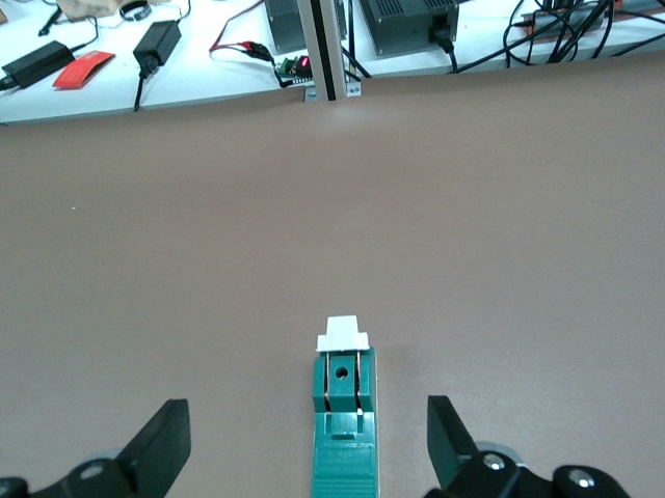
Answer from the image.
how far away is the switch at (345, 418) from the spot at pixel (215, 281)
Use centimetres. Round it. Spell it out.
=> twenty centimetres
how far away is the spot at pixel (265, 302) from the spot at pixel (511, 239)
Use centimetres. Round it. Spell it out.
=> twenty-four centimetres
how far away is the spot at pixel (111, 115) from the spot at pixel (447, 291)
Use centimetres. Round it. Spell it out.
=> fifty-six centimetres
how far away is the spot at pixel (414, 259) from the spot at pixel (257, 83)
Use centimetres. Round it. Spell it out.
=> thirty-nine centimetres
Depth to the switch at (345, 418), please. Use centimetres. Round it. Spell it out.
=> twenty-seven centimetres
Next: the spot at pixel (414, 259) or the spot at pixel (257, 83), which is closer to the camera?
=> the spot at pixel (414, 259)
